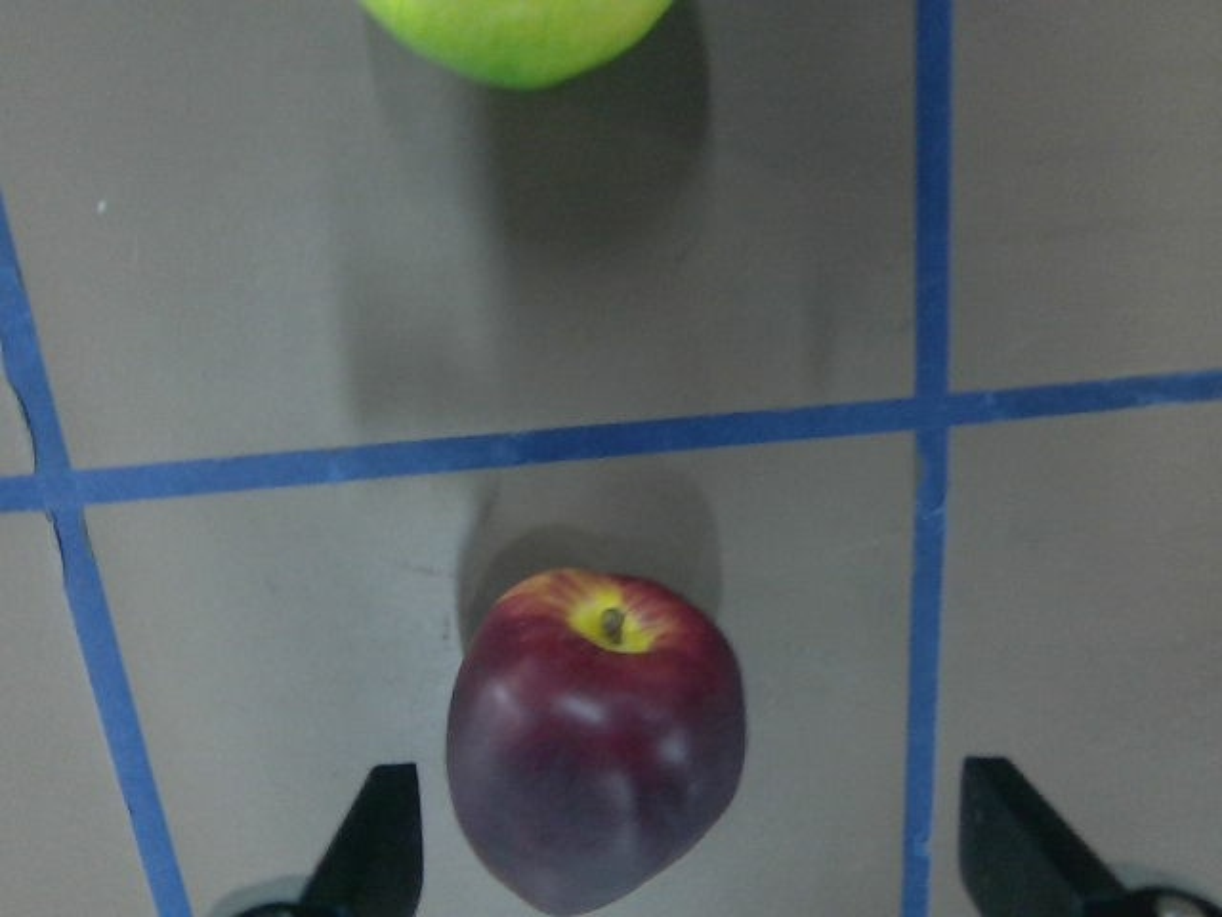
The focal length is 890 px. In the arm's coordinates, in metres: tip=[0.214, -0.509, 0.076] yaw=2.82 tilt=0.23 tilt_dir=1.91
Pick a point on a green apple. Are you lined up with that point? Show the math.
Green apple: pixel (503, 42)
Going straight down, the gripper lands at: (645, 662)
Gap right in the image ≈ -0.024 m
Gap up in the image ≈ 0.131 m
Image right, in the arm's axes = (cos(yaw), sin(yaw)) = (cos(2.82), sin(2.82)) = (-0.949, 0.316)
Image up, in the arm's axes = (-sin(yaw), cos(yaw)) = (-0.316, -0.949)
Move = gap right × image right + gap up × image up = -0.024 × (-0.949, 0.316) + 0.131 × (-0.316, -0.949) = (-0.019, -0.132) m
Target = tip + move = (0.214, -0.509) + (-0.019, -0.132) = (0.195, -0.641) m
Length of the move = √((-0.019)² + (-0.132)²) = 0.133 m
Lined up (within 0.02 m)? 0.133 ≥ 0.02, so no
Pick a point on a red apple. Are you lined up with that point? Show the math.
Red apple: pixel (596, 744)
Going straight down, the gripper lands at: (645, 662)
Gap right in the image ≈ -0.013 m
Gap up in the image ≈ -0.012 m
Image right, in the arm's axes = (cos(yaw), sin(yaw)) = (cos(2.82), sin(2.82)) = (-0.949, 0.316)
Image up, in the arm's axes = (-sin(yaw), cos(yaw)) = (-0.316, -0.949)
Move = gap right × image right + gap up × image up = -0.013 × (-0.949, 0.316) + (-0.012) × (-0.316, -0.949) = (0.016, 0.007) m
Target = tip + move = (0.214, -0.509) + (0.016, 0.007) = (0.230, -0.502) m
Length of the move = √(0.016² + 0.007²) = 0.017 m
Lined up (within 0.02 m)? 0.017 < 0.02, so yes
